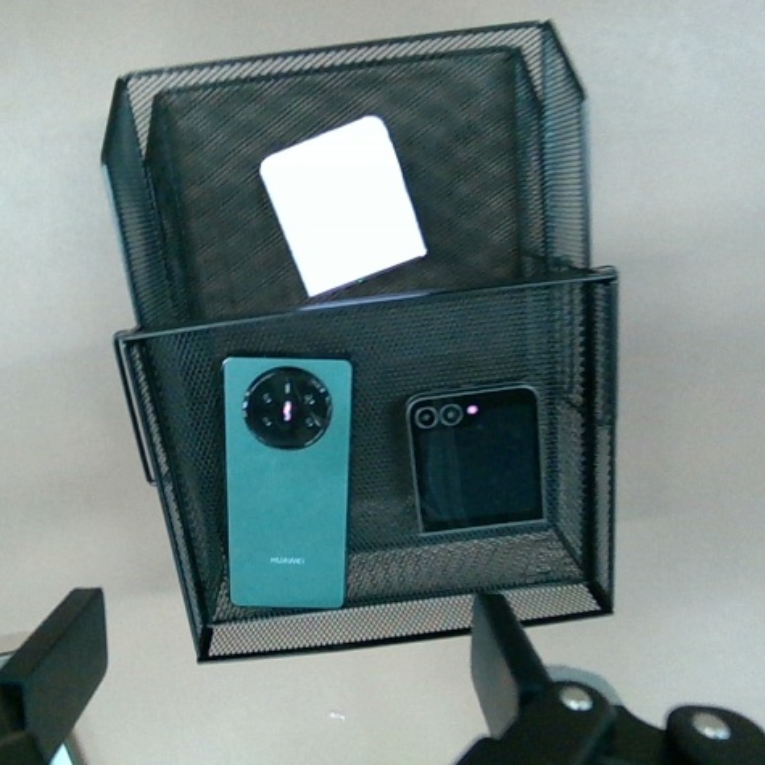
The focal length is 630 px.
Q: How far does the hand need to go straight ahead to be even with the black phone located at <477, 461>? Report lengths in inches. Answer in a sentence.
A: Projected onto the approach axis, the distance from the fingertips to the black phone located at <477, 461> comes to 7.2 inches.
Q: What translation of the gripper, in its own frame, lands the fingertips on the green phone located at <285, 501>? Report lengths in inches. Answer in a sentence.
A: It's 0.6 inches to the left, 1.2 inches down and 7.3 inches forward.
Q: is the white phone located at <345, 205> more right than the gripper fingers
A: Yes
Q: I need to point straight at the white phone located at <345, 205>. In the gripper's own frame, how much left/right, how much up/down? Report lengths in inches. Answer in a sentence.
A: Move the gripper 0.7 inches to the right and 5.4 inches up.
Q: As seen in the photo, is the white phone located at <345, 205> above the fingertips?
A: Yes.
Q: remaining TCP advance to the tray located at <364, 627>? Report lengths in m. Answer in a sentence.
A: The approach depth from the fingertips to the tray located at <364, 627> is about 0.193 meters.
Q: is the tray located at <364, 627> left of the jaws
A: No
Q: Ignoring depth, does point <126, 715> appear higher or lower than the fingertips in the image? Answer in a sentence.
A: In the image, point <126, 715> appears lower than the fingertips.
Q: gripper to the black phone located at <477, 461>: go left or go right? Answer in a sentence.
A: The lateral correction needed for the black phone located at <477, 461> is to the right.
